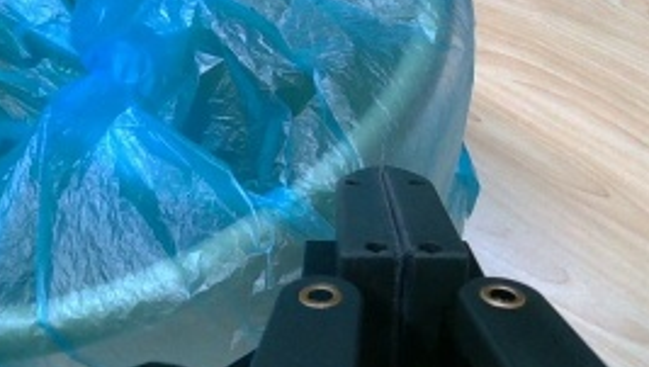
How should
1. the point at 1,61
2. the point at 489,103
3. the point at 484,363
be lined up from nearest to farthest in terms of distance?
the point at 484,363
the point at 1,61
the point at 489,103

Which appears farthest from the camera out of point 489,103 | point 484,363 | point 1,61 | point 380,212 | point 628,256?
point 489,103

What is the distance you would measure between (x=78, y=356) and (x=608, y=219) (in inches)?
11.73

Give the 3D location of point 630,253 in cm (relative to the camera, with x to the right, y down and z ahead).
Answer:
(17.2, 4.0, 29.4)

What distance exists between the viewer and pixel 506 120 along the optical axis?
369 mm

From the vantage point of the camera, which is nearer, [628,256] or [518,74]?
[628,256]

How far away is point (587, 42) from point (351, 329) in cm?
40.9

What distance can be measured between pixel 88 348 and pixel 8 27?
0.510ft

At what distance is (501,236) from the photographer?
0.315 meters

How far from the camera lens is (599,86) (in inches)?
14.64

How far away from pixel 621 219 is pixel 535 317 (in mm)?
282

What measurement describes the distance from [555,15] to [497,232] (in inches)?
8.43

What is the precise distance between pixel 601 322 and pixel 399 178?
0.752 ft

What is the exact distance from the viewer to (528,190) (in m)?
0.331

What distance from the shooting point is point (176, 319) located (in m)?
0.096

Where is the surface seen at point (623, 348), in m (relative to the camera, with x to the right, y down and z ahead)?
(0.152, 0.084, 0.265)

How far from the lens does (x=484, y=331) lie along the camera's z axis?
0.065 meters

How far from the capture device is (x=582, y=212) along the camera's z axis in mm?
315

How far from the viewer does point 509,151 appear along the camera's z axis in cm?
35.3

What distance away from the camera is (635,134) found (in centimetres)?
34.2

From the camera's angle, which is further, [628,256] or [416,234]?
[628,256]

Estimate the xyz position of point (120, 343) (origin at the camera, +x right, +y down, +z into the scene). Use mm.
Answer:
(-37, 29, 96)
